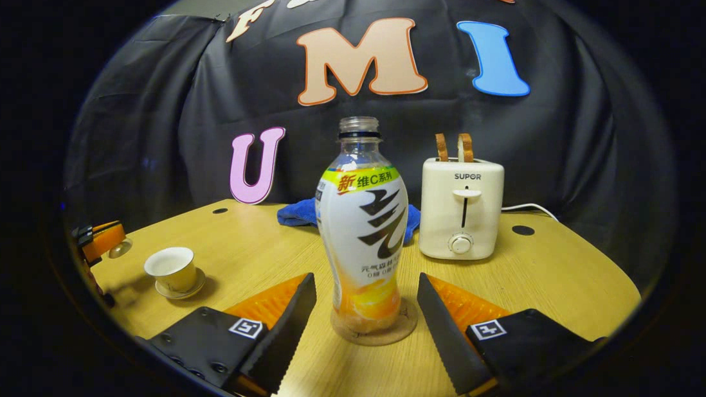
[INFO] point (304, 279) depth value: 0.13 meters.
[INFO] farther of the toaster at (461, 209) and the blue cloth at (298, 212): The blue cloth.
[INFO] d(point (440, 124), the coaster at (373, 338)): 0.53 meters.
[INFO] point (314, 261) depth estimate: 0.34 meters.
